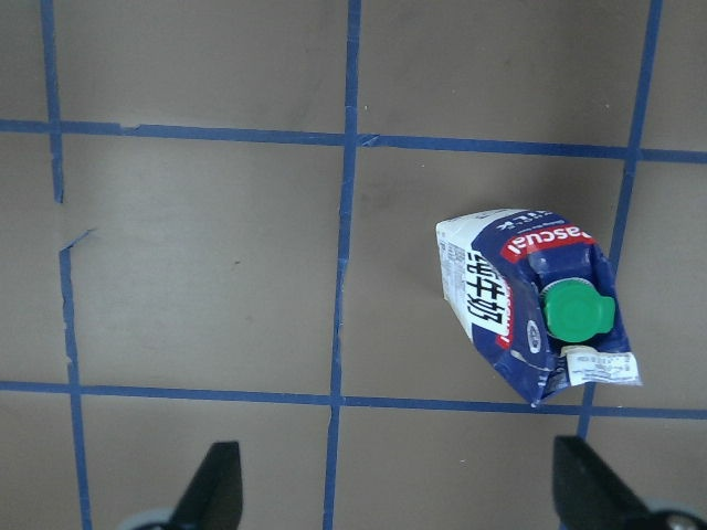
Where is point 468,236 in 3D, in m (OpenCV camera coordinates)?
(0.078, -0.019, 0.354)

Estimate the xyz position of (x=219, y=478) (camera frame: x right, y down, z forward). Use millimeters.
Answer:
(-33, 52, 124)

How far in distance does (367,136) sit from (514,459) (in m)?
0.339

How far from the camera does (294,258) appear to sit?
452 millimetres

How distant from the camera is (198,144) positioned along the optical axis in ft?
1.406

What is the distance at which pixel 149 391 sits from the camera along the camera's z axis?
0.483 m

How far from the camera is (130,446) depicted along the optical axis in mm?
497

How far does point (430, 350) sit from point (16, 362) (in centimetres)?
38.5

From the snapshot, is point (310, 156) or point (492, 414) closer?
point (310, 156)

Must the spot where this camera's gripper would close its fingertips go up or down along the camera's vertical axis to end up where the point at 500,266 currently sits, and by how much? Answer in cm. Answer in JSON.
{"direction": "up", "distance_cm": 5.7}

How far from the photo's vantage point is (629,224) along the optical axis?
0.446m

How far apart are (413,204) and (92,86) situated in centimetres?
28.2

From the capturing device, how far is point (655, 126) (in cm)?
42.6

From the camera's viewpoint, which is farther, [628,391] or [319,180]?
[628,391]

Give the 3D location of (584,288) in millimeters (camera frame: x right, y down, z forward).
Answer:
(117, 12, 262)

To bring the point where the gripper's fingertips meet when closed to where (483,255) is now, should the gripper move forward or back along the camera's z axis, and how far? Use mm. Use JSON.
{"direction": "forward", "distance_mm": 164}

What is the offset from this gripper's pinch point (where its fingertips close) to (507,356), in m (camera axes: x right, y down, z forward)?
(0.078, -0.003, 0.145)

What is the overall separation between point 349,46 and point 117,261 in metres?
0.270

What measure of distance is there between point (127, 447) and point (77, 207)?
0.235m

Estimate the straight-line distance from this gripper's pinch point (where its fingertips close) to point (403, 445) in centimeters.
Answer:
35.8

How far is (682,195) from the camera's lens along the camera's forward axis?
0.440 metres

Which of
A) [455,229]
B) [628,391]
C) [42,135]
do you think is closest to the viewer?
[455,229]

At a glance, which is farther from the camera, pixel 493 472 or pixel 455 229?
pixel 493 472

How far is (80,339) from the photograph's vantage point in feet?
1.543

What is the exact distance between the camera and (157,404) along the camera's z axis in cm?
48.6

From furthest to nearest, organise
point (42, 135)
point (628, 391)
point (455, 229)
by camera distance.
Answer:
point (628, 391), point (42, 135), point (455, 229)

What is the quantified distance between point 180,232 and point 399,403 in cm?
25.4
